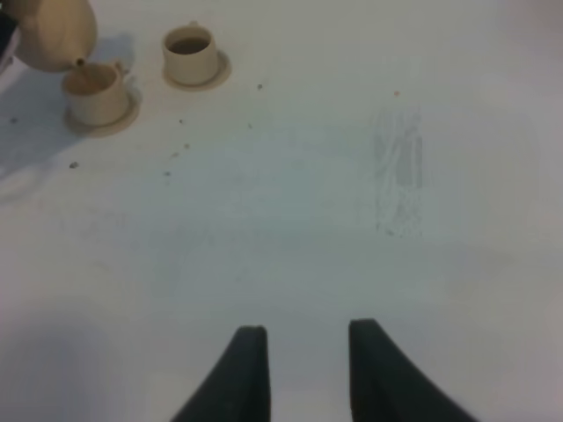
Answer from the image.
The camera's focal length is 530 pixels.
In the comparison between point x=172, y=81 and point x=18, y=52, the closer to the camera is point x=18, y=52.
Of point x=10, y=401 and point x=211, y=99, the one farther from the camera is point x=211, y=99.
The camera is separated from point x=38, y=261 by 44.2 centimeters.
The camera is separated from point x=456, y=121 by 53.2 centimeters.
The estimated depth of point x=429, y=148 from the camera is 51.1 centimeters.
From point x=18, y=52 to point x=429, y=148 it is 37.5 centimeters.
